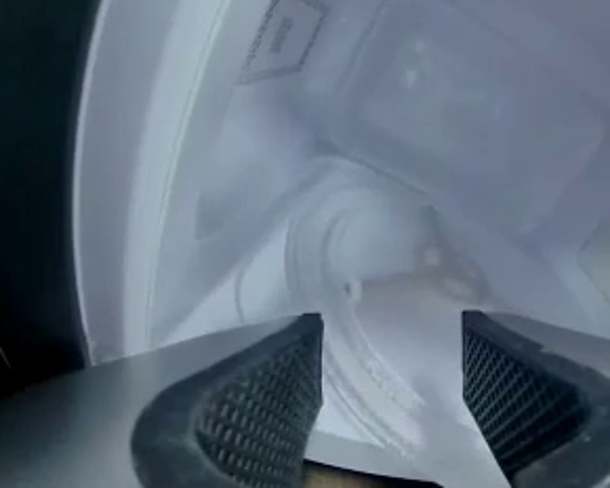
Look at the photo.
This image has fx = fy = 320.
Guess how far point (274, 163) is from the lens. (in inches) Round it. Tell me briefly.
Point (274, 163) lies at roughly 8 inches from the camera.
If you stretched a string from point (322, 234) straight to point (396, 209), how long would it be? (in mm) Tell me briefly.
The direct distance between point (322, 234) and point (396, 209) works out to 91 millimetres.
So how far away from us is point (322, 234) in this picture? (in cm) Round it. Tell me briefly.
The distance between the lens and point (322, 234) is 21 centimetres.
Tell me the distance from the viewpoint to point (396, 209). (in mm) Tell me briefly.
In this image, the depth of point (396, 209) is roughly 264 millimetres.
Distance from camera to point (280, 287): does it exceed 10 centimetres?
yes
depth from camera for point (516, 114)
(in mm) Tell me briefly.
In camera coordinates, point (516, 114) has a depth of 246 millimetres.
